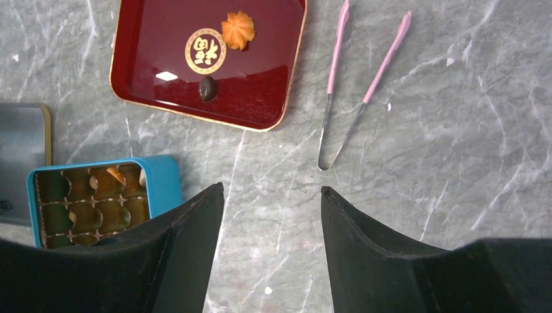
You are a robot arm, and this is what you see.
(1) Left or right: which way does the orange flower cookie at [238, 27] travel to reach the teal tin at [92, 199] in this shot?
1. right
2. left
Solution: 2. left
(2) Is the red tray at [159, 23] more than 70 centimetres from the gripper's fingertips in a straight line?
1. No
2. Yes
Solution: 1. No
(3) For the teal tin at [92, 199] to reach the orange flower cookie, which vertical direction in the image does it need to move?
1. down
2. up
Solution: 2. up
